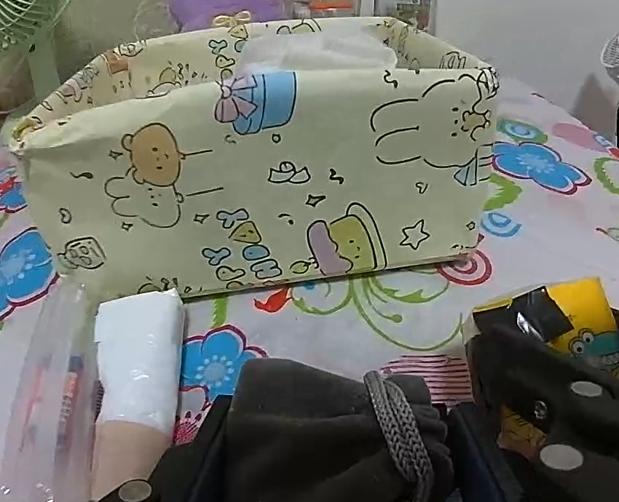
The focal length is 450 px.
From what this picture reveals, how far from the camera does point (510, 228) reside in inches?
9.39

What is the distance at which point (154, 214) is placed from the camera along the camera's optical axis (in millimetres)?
169

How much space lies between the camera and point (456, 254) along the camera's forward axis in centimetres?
20.5

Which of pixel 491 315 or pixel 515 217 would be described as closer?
pixel 491 315

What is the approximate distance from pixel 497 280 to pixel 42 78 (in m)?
0.53

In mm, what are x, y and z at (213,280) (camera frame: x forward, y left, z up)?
(194, 43, -13)

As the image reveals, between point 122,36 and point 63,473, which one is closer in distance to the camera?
point 63,473

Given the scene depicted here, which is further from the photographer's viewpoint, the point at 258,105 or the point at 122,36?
the point at 122,36

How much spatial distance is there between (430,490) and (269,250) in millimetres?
123

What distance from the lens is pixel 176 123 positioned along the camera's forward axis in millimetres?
146

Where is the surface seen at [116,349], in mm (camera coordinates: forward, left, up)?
(162, 76, -37)

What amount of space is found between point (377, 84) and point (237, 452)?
0.414 feet

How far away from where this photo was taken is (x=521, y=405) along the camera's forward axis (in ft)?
0.31

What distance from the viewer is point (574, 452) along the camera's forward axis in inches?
2.19

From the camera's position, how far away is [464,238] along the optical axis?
0.20m

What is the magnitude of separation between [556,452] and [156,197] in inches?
6.00

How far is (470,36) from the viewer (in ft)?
2.08

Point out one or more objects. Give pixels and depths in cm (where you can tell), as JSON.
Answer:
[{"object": "dark grey fleece pouch", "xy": [317, 474], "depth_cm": 9.0}, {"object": "grey drawstring cord", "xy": [408, 460]}, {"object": "clear plastic wrapper", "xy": [54, 401]}, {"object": "white wrapped tissue pack", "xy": [138, 358], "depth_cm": 15.7}]
